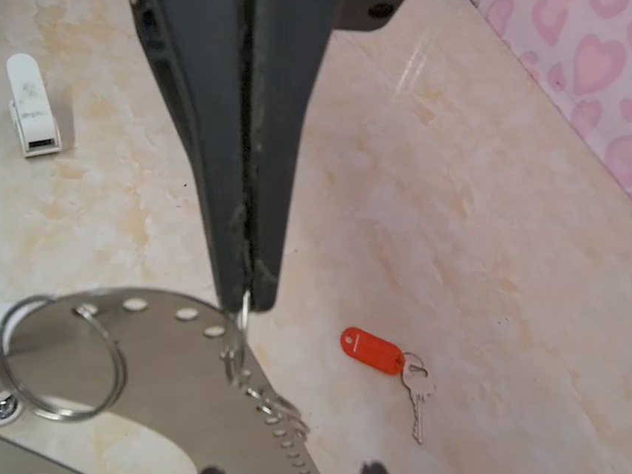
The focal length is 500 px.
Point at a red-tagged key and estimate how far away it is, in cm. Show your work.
Pixel: (382, 356)
Edge pixels: (342, 336), (403, 364)
Size in pixels = sqrt((403 - 342)^2 + (364 - 336)^2) = 67 px
Actual size: about 4.7 cm
Distance = focal length * actual size / size in pixels = 500 * 4.7 / 67 = 35.1 cm
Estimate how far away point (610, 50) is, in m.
0.626
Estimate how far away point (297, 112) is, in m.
0.087
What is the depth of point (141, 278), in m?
0.350
